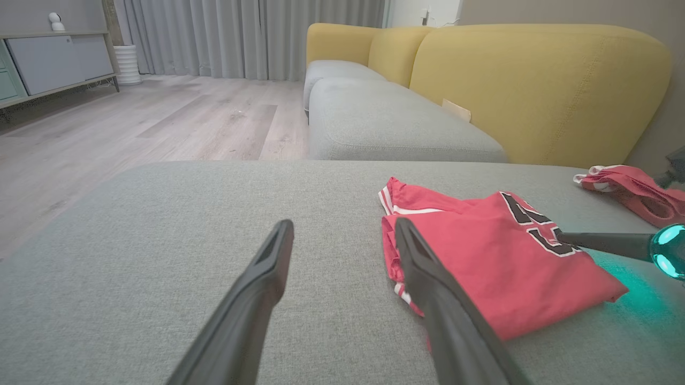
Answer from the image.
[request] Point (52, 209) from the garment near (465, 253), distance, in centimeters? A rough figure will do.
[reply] 129 cm
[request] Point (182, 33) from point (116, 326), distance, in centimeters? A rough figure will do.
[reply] 402 cm
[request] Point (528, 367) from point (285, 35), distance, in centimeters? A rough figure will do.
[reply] 389 cm
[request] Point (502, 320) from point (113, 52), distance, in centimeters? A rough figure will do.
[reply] 333 cm
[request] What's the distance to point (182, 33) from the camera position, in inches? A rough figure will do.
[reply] 121 in
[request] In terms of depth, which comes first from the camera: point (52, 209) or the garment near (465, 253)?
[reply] the garment near (465, 253)
